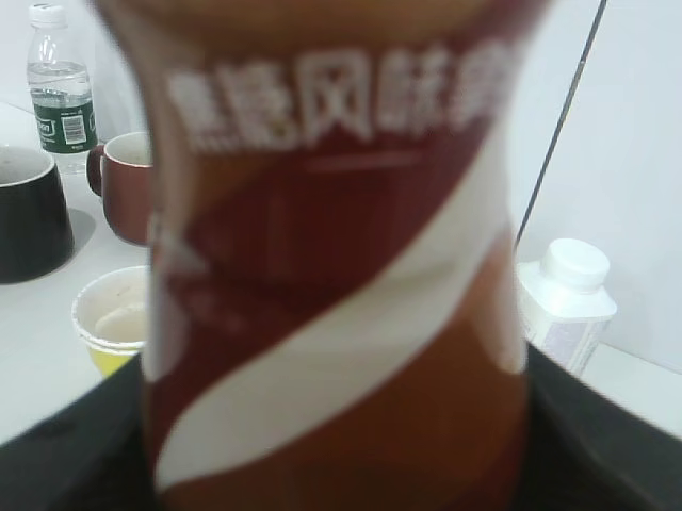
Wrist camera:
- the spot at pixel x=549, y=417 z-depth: 7.4cm
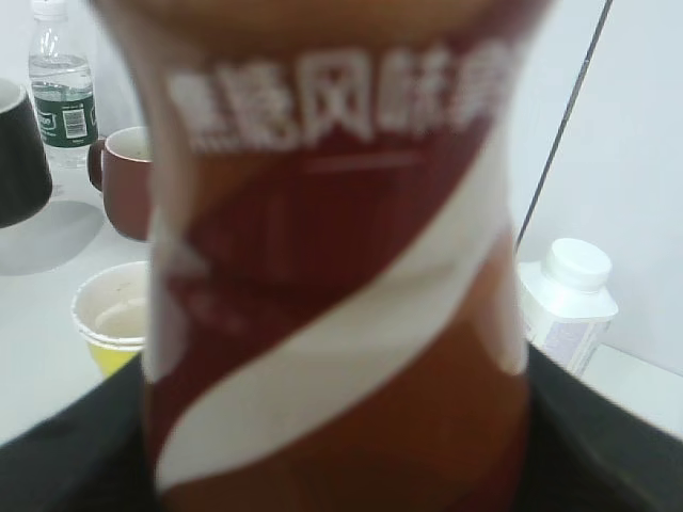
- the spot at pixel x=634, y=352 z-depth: 44.2cm
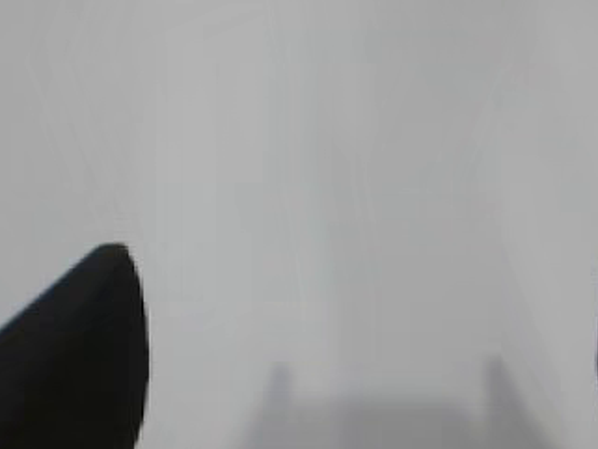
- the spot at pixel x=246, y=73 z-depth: 32.8cm
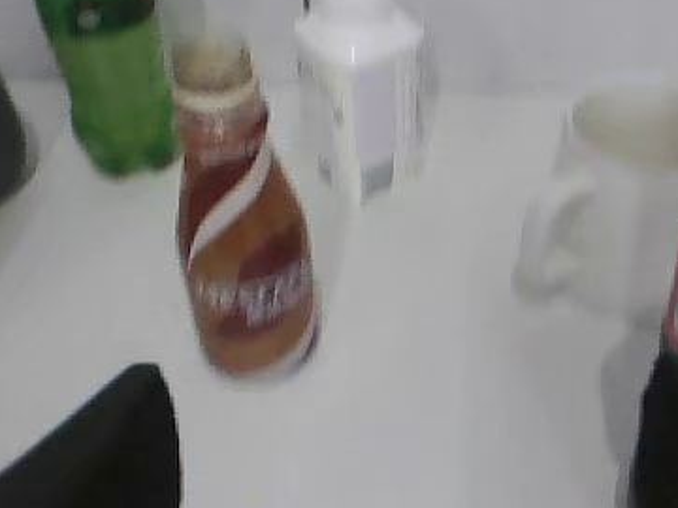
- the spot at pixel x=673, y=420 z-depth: 10.4cm
